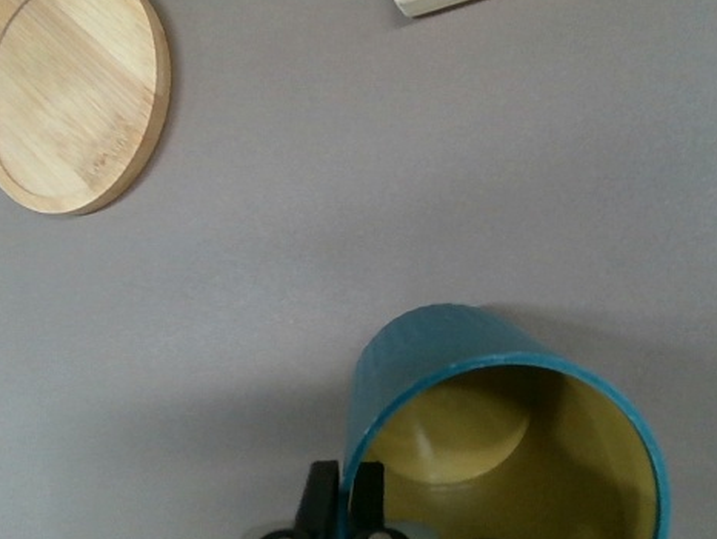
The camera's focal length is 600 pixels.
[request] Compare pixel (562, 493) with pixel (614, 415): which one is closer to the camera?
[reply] pixel (614, 415)
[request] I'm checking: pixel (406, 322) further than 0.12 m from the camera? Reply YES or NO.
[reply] YES.
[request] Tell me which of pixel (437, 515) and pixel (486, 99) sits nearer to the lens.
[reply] pixel (437, 515)
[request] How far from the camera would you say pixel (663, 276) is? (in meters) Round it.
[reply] 0.22
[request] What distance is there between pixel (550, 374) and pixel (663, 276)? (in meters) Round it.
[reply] 0.06
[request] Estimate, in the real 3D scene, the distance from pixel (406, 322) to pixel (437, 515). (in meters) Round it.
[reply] 0.07
